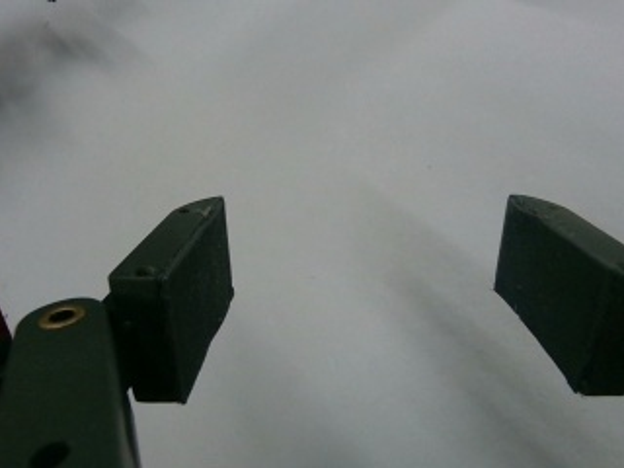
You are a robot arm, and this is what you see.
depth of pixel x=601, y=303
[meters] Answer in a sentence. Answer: The estimated depth of pixel x=601, y=303 from the camera is 0.070m.
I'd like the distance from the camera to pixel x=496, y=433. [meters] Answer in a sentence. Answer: Measured from the camera, pixel x=496, y=433 is 0.123m away.
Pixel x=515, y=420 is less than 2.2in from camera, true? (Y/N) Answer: N
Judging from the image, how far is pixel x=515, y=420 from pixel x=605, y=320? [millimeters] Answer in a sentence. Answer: The real-world distance between pixel x=515, y=420 and pixel x=605, y=320 is approximately 67mm.
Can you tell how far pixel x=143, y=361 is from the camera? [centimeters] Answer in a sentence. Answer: Relative to the camera, pixel x=143, y=361 sits at a depth of 7.5cm.
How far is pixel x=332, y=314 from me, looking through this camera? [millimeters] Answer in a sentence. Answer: From the lens, pixel x=332, y=314 is about 161mm away.
